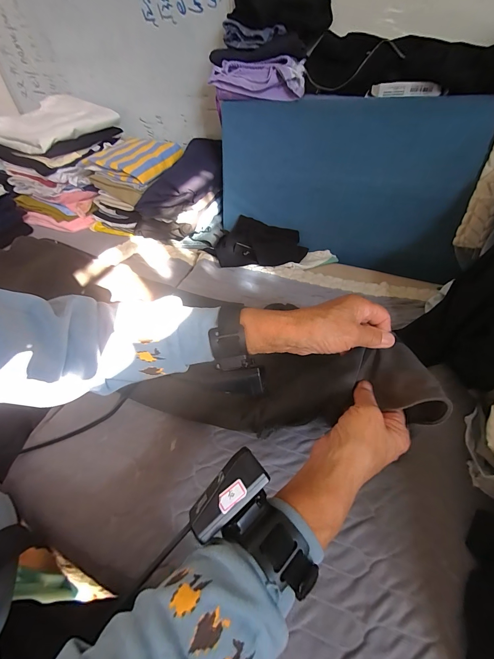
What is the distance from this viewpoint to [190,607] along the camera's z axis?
0.205 metres

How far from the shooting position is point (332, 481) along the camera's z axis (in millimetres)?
255

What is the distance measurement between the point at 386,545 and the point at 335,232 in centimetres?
57.9

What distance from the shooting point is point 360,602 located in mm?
303

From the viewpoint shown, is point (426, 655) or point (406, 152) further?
point (406, 152)

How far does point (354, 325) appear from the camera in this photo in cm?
29.1

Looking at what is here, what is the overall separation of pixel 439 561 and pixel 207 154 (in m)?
0.922

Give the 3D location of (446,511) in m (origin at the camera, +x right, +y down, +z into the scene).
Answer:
(0.228, 0.201, 0.346)

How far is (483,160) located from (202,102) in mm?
724

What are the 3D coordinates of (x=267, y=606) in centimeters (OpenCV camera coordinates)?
(1.4, 17.4, 20.6)

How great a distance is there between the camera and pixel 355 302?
302 millimetres

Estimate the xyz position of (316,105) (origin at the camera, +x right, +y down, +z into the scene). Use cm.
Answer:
(15.1, -48.7, 57.4)

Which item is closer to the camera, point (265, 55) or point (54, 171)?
point (265, 55)

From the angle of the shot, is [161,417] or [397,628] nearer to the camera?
[397,628]

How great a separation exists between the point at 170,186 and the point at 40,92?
781 millimetres

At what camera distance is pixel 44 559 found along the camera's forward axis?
655 mm

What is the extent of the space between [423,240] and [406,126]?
23.0cm

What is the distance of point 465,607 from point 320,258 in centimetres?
59.8

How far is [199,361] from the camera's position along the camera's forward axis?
1.086ft

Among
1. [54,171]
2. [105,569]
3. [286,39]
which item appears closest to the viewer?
[105,569]

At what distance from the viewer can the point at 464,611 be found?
29.0 centimetres

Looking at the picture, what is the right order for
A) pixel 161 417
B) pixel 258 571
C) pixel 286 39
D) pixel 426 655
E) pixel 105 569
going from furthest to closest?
pixel 286 39, pixel 161 417, pixel 105 569, pixel 426 655, pixel 258 571

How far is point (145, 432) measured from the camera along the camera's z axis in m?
0.431
